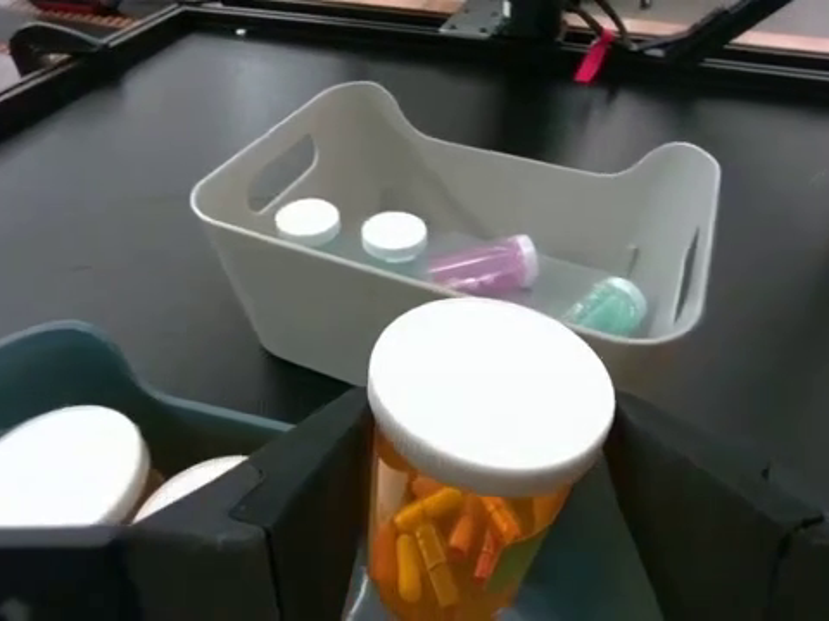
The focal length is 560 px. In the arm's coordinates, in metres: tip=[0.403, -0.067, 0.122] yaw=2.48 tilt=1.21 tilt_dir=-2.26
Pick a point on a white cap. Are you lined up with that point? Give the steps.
White cap: at (486, 401)
Where the gripper would land, going straight down: (491, 413)
Offset right in the picture ≈ -0.003 m
Offset up in the picture ≈ -0.010 m, after correcting for the viewing angle (in raw pixels, the point is above the landing spot)
Picture right, in the arm's axes = (cos(yaw), sin(yaw)) = (cos(2.48), sin(2.48)) = (-0.789, 0.614)
Picture up, in the arm's axes = (-sin(yaw), cos(yaw)) = (-0.614, -0.789)
Move = offset right × picture right + offset up × picture up = -0.003 × (-0.789, 0.614) + (-0.010) × (-0.614, -0.789) = (0.009, 0.006) m
New position = tip + move = (0.403, -0.067) + (0.009, 0.006) = (0.412, -0.061) m
Length of the move = √(0.009² + 0.006²) = 0.011 m
Lined up (within 0.02 m)? 0.011 < 0.02, so yes
